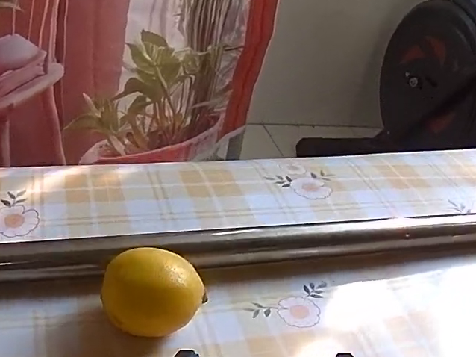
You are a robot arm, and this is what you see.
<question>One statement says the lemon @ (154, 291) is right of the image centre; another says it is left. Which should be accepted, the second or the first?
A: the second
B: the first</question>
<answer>A</answer>
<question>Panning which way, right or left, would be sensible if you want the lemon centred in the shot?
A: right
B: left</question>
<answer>B</answer>
